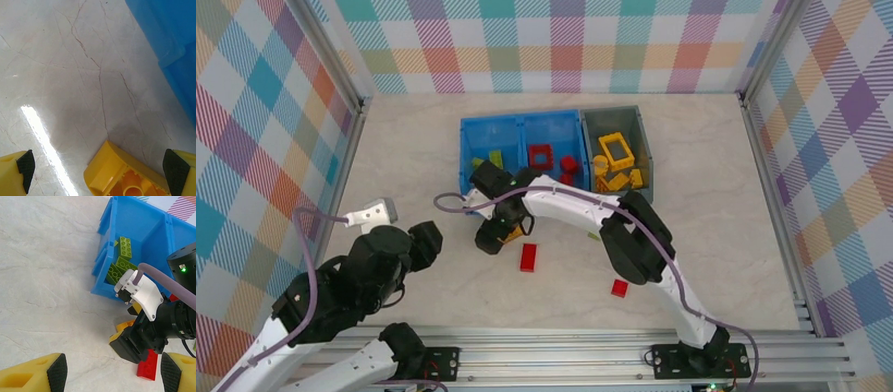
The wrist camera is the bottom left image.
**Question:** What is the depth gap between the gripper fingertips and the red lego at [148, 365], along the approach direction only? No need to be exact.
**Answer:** 193 mm.

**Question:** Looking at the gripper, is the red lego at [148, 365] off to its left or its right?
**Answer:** Right.

